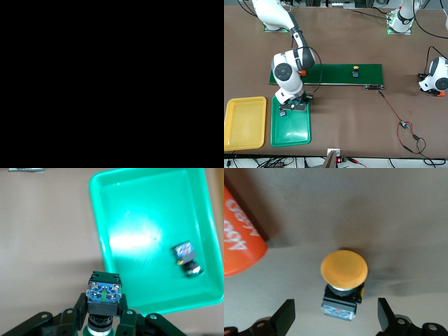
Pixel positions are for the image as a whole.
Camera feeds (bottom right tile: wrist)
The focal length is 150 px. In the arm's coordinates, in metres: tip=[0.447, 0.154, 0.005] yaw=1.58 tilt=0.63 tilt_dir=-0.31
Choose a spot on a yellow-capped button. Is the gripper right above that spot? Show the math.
Yellow-capped button: at (343, 281)
Going straight down, the gripper lands at: (336, 302)
Error right in the image: about 0.013 m
Error up in the image: about 0.061 m
Image right, in the arm's axes = (cos(yaw), sin(yaw)) = (cos(1.58), sin(1.58)) = (-0.009, 1.000)
Image up, in the arm's axes = (-sin(yaw), cos(yaw)) = (-1.000, -0.009)
Move = error right * image right + error up * image up = 0.013 * (-0.009, 1.000) + 0.061 * (-1.000, -0.009) = (-0.061, 0.012) m
New position = tip + move = (0.447, 0.154) + (-0.061, 0.012) = (0.386, 0.166) m
Distance to move = sqrt((-0.061)^2 + 0.012^2) = 0.062 m
Lined up (within 0.02 m)? 0.062 >= 0.02, so no
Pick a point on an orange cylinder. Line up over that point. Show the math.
Orange cylinder: at (239, 238)
Going straight down, the gripper lands at: (336, 302)
Error right in the image: about -0.071 m
Error up in the image: about 0.087 m
Image right, in the arm's axes = (cos(yaw), sin(yaw)) = (cos(1.58), sin(1.58)) = (-0.009, 1.000)
Image up, in the arm's axes = (-sin(yaw), cos(yaw)) = (-1.000, -0.009)
Move = error right * image right + error up * image up = -0.071 * (-0.009, 1.000) + 0.087 * (-1.000, -0.009) = (-0.086, -0.072) m
New position = tip + move = (0.447, 0.154) + (-0.086, -0.072) = (0.361, 0.082) m
Distance to move = sqrt((-0.086)^2 + (-0.072)^2) = 0.112 m
Lined up before moving (within 0.02 m)? 0.112 >= 0.02, so no
